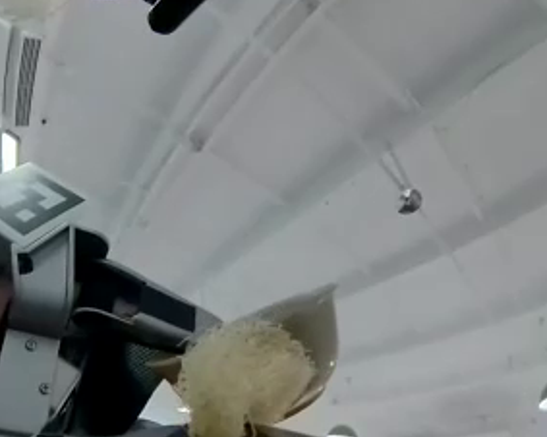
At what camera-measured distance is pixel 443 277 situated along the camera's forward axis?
3604mm

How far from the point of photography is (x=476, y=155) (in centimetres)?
266.4

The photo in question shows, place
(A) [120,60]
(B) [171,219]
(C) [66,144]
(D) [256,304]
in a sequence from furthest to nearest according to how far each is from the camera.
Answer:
(D) [256,304] > (B) [171,219] > (C) [66,144] > (A) [120,60]

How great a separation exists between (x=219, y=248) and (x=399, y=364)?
3.80 m

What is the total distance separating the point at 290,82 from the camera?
2.49 meters

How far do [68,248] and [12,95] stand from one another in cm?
283.6

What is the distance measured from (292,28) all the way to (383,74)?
32.03 inches

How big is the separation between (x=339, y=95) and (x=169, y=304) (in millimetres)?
2679

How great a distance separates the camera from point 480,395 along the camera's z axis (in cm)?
461.0

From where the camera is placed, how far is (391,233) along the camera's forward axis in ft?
11.34

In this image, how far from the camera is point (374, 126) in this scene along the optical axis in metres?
2.67

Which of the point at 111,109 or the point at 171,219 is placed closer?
the point at 111,109

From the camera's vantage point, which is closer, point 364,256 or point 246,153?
point 246,153

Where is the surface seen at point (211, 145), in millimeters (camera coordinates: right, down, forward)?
(-547, -675, 2670)

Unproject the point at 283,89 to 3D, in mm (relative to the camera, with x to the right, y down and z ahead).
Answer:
(103, -1109, 2542)

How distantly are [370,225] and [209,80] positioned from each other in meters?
2.28

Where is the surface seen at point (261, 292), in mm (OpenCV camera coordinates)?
(-167, 1177, 4567)

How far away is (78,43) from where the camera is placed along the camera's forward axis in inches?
86.29

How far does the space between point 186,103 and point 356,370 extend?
16.992 ft

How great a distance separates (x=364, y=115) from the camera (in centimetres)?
261.3

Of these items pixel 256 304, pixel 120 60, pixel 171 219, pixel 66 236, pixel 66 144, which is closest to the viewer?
pixel 66 236

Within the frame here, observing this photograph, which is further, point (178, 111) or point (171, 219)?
point (171, 219)

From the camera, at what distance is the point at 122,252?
13.009 ft
